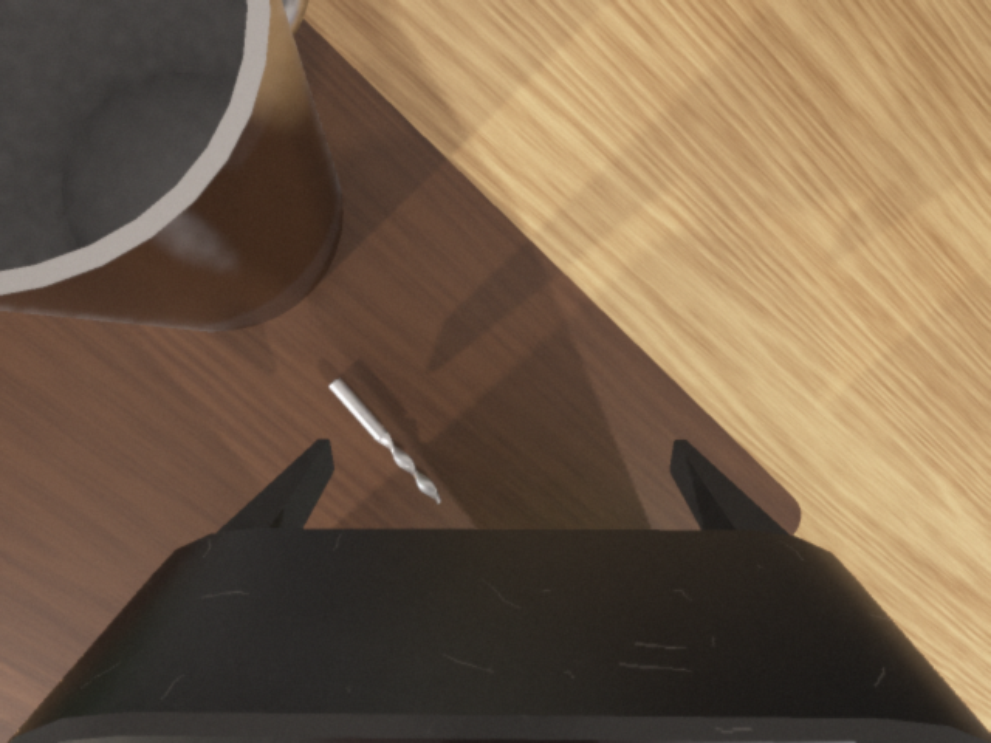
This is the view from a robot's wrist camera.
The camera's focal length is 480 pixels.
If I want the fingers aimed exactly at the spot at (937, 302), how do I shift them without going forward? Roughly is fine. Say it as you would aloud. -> right by two hundred seven millimetres, up by twenty-five millimetres
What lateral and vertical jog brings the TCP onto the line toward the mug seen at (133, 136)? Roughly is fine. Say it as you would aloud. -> left by one hundred seventeen millimetres, up by ninety-three millimetres
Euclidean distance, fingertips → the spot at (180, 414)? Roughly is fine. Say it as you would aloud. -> one hundred nine millimetres
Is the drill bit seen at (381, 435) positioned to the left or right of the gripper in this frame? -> left
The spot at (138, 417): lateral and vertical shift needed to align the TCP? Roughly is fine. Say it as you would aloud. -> left by one hundred twenty-one millimetres, up by seven millimetres
